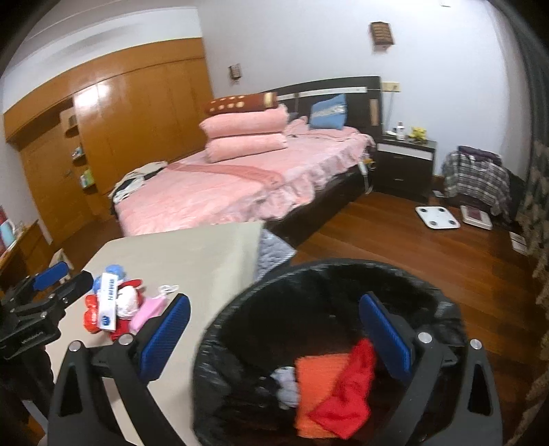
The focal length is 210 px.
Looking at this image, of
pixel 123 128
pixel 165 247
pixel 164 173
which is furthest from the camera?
pixel 123 128

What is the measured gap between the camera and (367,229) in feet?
4.083

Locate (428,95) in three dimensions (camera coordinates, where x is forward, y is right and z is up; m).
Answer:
(1.122, 1.294, 1.173)

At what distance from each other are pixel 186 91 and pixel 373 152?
3057 mm

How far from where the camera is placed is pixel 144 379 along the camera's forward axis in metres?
0.054

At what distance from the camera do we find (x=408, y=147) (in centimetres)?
124.2

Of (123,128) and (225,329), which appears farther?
(123,128)

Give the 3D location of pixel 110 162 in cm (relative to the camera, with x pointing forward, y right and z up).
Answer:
(224.8, -238.9, 103.9)

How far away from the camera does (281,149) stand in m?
1.405

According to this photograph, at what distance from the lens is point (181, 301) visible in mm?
97

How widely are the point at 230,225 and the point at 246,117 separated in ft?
3.490

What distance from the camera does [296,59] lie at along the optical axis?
1.773 meters

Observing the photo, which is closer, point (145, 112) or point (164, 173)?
point (164, 173)

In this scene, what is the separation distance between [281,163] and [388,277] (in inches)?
39.11

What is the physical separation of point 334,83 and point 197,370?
2.300 m

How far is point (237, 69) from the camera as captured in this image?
7.698 ft

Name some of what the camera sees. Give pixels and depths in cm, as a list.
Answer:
- bed (240,185): 93.8 cm
- white scale (437,217): 117.5 cm
- wooden floor (377,237): 116.5 cm
- bin (220,329): 25.7 cm
- orange cloth (319,377): 28.8 cm

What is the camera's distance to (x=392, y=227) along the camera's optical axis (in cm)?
121.4
